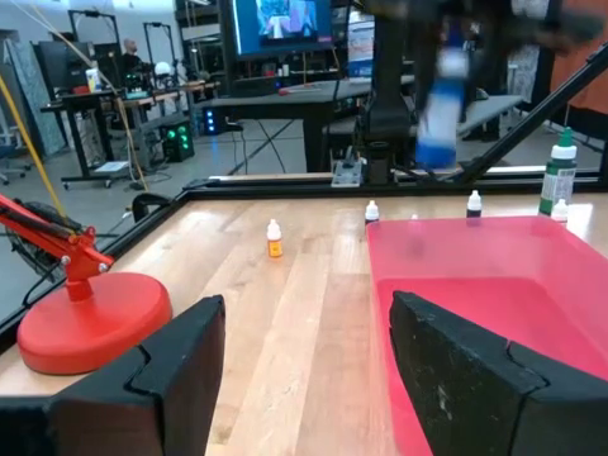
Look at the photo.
- depth reading for pixel column 194, row 202: 30.9 inches
- pixel column 255, row 275 z-depth: 19.5 inches
- pixel column 17, row 24 vs pixel column 10, row 338 farther: pixel column 17, row 24
- range to pixel column 255, row 51: 55.4 inches
- pixel column 17, row 24 → pixel column 10, row 338 length: 168.5 inches
- pixel column 289, row 213 depth from viewpoint: 27.2 inches
- pixel column 348, row 214 distance from viewpoint: 26.2 inches
